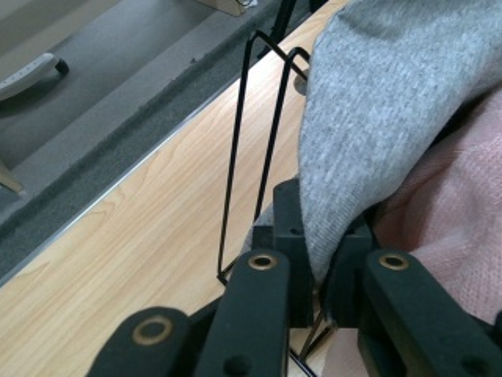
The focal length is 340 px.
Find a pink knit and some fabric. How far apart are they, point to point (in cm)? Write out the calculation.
Pink knit: at (493, 212), depth ~ 9.0 cm
Fabric: at (413, 55), depth ~ 8.8 cm
Difference in the image plane ~ 4.7 cm
Depth difference = 9.0 - 8.8 = 0.2 cm
Total distance = sqrt(difference in the image plane**2 + depth difference**2) = sqrt(4.7**2 + 0.2**2) = 4.7 cm
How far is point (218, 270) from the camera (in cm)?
28.9
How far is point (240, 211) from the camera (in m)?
0.32
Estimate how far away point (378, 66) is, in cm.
8.8
